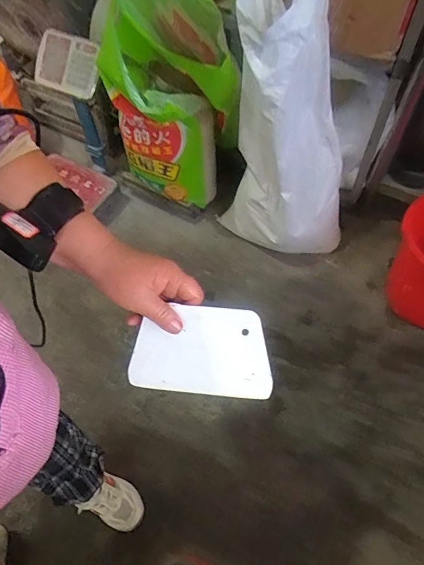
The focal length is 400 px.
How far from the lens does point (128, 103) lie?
113.7cm

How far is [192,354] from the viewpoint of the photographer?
0.42m

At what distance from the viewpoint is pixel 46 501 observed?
40.79 inches

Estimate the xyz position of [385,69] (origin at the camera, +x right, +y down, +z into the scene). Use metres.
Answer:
(0.445, -0.537, 1.104)

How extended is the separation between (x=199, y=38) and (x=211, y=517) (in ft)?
4.01

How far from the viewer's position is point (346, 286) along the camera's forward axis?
1384 millimetres

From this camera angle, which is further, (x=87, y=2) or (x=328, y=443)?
(x=87, y=2)

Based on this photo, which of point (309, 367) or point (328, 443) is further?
point (309, 367)

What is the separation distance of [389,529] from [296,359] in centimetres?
50.8

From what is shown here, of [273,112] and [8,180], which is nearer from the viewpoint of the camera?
[8,180]

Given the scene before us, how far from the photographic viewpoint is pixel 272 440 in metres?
1.11

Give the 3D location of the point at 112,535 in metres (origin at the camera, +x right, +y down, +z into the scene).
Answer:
(-0.260, 0.665, 0.994)

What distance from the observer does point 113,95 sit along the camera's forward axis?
1136 millimetres

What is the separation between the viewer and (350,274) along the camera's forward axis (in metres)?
1.40

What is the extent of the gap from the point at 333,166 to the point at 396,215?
42.5 cm

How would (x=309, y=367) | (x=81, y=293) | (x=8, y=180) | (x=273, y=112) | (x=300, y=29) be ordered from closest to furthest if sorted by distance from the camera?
1. (x=8, y=180)
2. (x=300, y=29)
3. (x=273, y=112)
4. (x=309, y=367)
5. (x=81, y=293)

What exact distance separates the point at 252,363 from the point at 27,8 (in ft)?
4.80

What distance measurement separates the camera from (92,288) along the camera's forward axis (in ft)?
4.39

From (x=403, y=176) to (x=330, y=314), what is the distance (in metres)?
0.53

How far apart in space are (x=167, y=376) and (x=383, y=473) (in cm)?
90.1

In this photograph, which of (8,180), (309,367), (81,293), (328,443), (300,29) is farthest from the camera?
(81,293)

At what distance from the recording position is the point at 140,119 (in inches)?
45.91

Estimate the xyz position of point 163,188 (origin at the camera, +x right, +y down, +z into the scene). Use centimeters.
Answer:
(-16.0, -30.5, 140.1)
